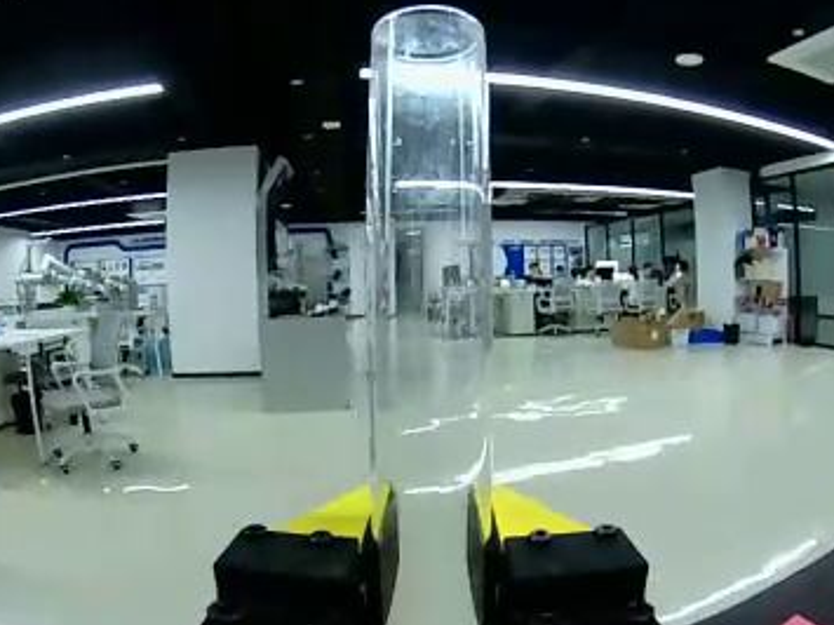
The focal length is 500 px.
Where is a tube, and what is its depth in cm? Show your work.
Location: (426, 137)
Edge pixels: (372, 430), (487, 429)
Apparent size = √((487 − 372)² + (430 − 429)²) = 115 px
Physical size ≈ 2.1 cm
Distance = focal length × physical size / apparent size = 500 × 2.1 / 115 = 9.1 cm
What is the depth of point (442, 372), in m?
0.088
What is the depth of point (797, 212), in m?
4.913
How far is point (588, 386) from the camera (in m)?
4.193
